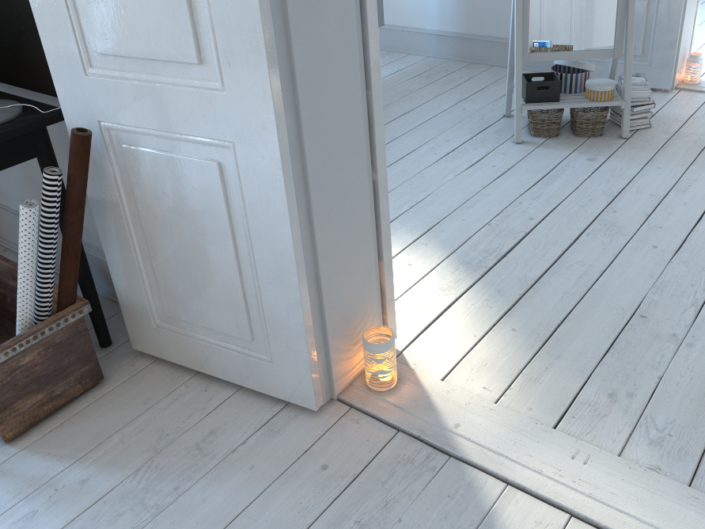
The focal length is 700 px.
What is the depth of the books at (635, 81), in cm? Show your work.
Edge pixels: (617, 83), (649, 84)
Actual size ≈ 16.0 cm
Size in pixels = √((649 - 617)² + (84 - 83)²) = 32 px
Depth = focal length × actual size / size in pixels = 700 × 16.0 / 32 = 350.0 cm
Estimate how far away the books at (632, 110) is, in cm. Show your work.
Edge pixels: (610, 109), (653, 107)
Actual size ≈ 21.6 cm
Size in pixels = √((653 - 610)² + (109 - 107)²) = 43 px
Depth = focal length × actual size / size in pixels = 700 × 21.6 / 43 = 351.6 cm
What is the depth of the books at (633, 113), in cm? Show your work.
Edge pixels: (610, 114), (652, 113)
Actual size ≈ 21.6 cm
Size in pixels = √((652 - 610)² + (114 - 113)²) = 42 px
Depth = focal length × actual size / size in pixels = 700 × 21.6 / 42 = 360.0 cm
